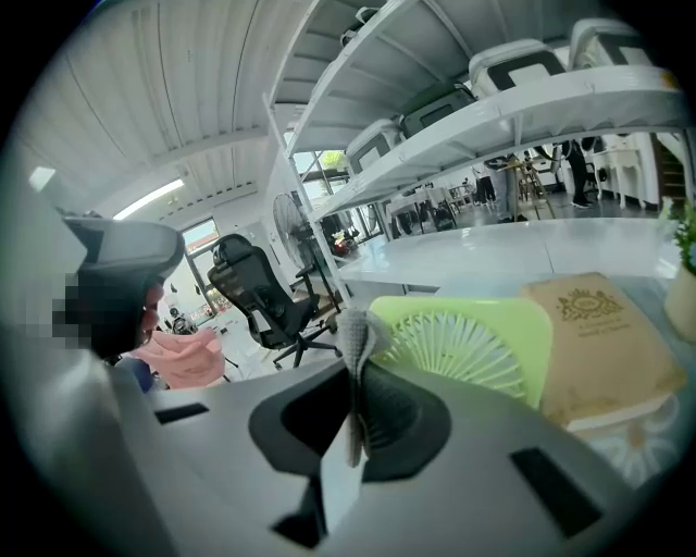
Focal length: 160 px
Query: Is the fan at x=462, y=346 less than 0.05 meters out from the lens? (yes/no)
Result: No
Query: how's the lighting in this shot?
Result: bright indoor light, a bit washed out
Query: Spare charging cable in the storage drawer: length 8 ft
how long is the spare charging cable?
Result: The spare charging cable is 8 ft long.
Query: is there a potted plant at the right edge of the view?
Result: Yes, there's a plant in a pot at the right edge.
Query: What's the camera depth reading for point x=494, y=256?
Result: 0.42 meters
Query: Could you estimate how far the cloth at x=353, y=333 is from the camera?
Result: 0.10 meters
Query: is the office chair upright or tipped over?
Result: upright
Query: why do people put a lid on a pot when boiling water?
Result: A lid traps heat so the water boils faster.
